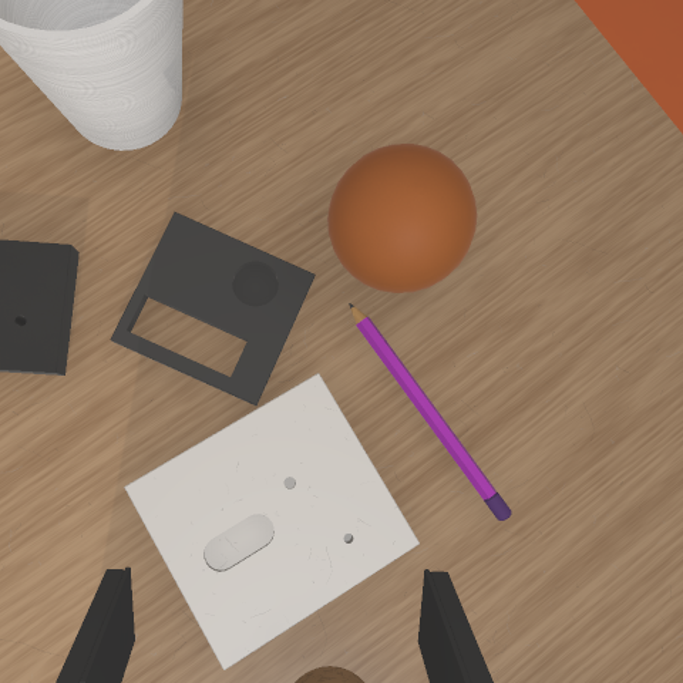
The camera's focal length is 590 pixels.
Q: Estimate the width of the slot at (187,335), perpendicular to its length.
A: 0.8 inches
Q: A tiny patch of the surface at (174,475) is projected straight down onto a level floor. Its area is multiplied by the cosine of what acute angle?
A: 0 deg
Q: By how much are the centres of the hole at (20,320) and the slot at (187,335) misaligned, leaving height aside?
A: 3.0 inches
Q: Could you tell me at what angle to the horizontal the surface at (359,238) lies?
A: 56 deg
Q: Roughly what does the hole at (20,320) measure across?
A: 0.2 inches
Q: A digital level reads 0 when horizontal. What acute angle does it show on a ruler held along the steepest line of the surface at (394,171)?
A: 24 deg
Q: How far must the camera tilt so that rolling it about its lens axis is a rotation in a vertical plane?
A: 78 deg
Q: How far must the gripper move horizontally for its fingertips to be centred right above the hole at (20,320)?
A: 5.8 inches
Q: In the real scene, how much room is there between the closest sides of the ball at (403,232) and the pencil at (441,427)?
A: 0.6 inches
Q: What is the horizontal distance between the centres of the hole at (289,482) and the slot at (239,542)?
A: 1.4 inches
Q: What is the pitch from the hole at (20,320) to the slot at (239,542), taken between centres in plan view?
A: 5.6 inches
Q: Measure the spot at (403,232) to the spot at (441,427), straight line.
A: 3.9 inches
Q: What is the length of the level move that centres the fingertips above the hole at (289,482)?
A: 0.9 inches
